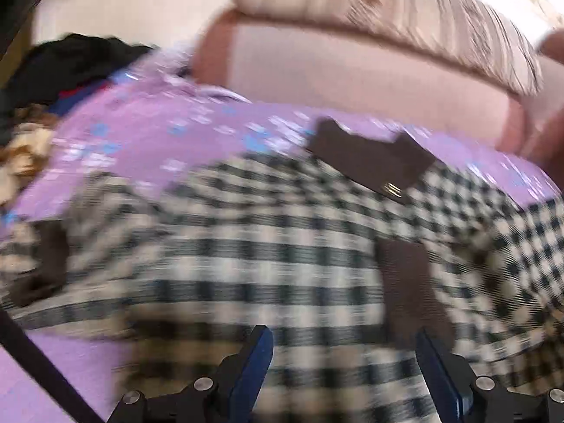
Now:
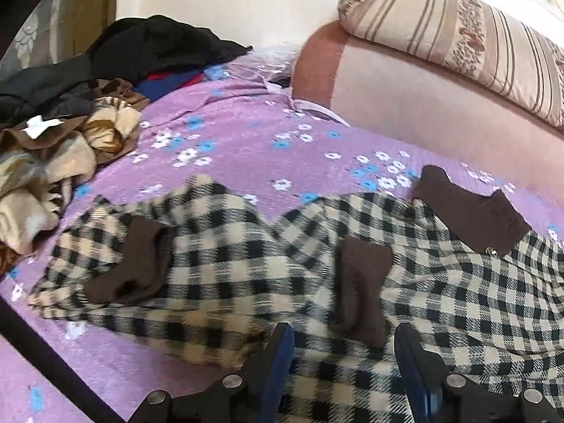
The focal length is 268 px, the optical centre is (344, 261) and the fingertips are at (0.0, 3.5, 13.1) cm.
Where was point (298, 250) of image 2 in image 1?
[184, 219]
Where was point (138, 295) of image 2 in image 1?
[43, 289]
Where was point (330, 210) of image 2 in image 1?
[208, 172]
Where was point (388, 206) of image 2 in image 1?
[273, 162]
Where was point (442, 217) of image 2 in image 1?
[334, 163]
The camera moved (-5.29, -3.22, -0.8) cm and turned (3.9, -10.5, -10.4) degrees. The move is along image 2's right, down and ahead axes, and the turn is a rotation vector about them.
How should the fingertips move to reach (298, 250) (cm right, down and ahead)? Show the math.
In image 1: (184, 219)
Lens distortion: too large to triangulate
Depth ≈ 20.8 cm
Right of the camera = (x - centre x) * depth / focal length = (298 - 344) * 20.8 / 268 = -3.6 cm
Down from the camera = (y - centre y) * depth / focal length = (250 - 261) * 20.8 / 268 = -0.9 cm
Offset = (right, down, depth) - fingertips = (-3.6, -0.9, 20.8) - (0.0, 3.5, 13.1) = (-3.6, -4.4, 7.7) cm
Would the fingertips close on that exact spot? no
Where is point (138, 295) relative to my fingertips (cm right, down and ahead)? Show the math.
In image 1: (43, 289)
Lens distortion: too large to triangulate
Depth ≈ 14.6 cm
Right of the camera ≈ -14.6 cm
Down from the camera ≈ 2.4 cm
Offset = (right, down, depth) - fingertips = (-14.6, 2.4, 14.6) - (0.0, 3.5, 13.1) = (-14.6, -1.1, 1.5) cm
Would the fingertips close on that exact spot? no
